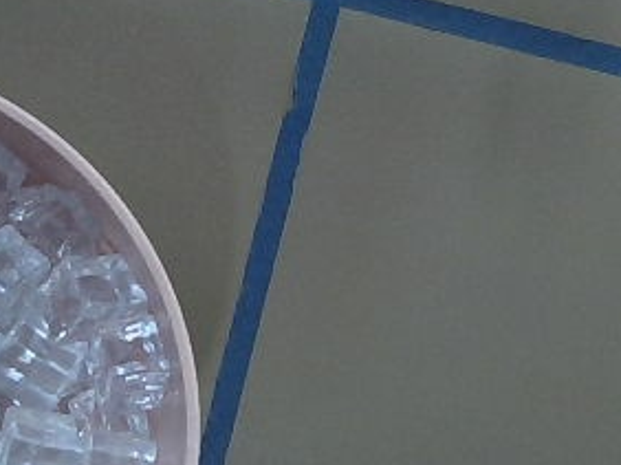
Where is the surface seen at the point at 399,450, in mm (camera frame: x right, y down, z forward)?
(32, 80, 374)

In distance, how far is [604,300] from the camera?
0.377 metres

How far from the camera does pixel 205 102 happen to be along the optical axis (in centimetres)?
36.2

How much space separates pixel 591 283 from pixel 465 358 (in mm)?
53

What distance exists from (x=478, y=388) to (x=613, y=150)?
0.322 ft

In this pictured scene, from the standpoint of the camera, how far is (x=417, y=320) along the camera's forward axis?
0.372 metres

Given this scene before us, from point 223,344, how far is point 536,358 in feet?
0.373

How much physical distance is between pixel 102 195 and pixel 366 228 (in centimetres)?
12.7

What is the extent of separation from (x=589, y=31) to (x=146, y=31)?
0.157 m

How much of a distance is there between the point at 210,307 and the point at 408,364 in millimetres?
75

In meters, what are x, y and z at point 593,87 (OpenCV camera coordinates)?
(0.101, -0.052, 0.373)

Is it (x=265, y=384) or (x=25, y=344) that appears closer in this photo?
(x=25, y=344)

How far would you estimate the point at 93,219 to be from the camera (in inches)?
12.21

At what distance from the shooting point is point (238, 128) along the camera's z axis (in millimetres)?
363

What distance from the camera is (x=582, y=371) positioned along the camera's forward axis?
0.378 meters

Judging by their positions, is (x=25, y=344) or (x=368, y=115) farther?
(x=368, y=115)

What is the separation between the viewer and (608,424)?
0.380m

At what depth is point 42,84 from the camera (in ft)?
1.170

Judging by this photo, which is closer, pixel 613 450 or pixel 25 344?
pixel 25 344

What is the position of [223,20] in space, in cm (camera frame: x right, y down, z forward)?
(-3.1, -7.5, 36.1)

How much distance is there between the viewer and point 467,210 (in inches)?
14.63
